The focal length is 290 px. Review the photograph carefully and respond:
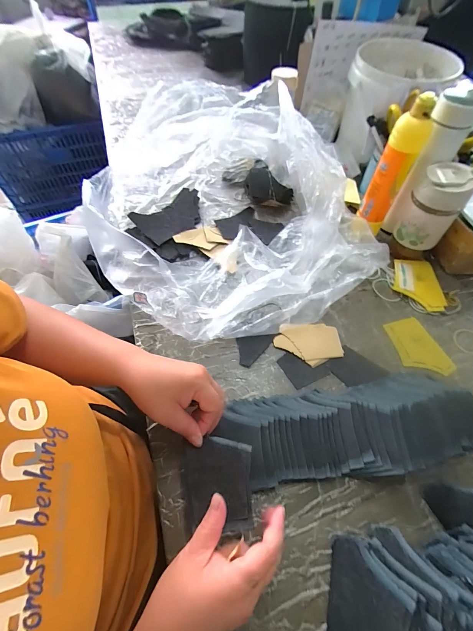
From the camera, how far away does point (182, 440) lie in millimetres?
364

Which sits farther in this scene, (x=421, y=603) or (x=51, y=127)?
(x=51, y=127)

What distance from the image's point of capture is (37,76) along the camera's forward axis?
106.1cm

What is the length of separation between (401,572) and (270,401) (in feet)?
0.715

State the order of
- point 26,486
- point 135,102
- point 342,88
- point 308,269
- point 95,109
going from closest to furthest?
point 26,486
point 308,269
point 342,88
point 135,102
point 95,109

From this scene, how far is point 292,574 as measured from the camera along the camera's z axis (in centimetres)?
29.0

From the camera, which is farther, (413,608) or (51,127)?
(51,127)

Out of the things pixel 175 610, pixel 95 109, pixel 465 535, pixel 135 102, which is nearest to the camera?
pixel 175 610

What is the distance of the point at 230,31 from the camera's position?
0.987 meters

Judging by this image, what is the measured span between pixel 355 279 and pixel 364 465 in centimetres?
25.8

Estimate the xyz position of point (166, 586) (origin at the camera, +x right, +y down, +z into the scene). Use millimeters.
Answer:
(-58, 229, 232)

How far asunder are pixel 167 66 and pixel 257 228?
83.9 centimetres

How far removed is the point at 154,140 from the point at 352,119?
432mm

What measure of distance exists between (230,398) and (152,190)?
1.642 feet

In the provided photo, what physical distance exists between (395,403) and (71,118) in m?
1.426

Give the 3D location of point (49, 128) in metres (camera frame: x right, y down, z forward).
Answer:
(-0.704, -0.702, 1.147)

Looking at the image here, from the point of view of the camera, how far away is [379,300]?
1.653 ft

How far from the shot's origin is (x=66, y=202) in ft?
4.577

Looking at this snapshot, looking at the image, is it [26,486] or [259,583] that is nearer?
[26,486]

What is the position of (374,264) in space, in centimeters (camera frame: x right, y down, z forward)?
(21.5, -7.6, 44.0)

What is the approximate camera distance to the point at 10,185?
4.091 ft

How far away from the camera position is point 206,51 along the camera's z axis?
0.991 meters

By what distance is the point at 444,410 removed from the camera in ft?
1.151
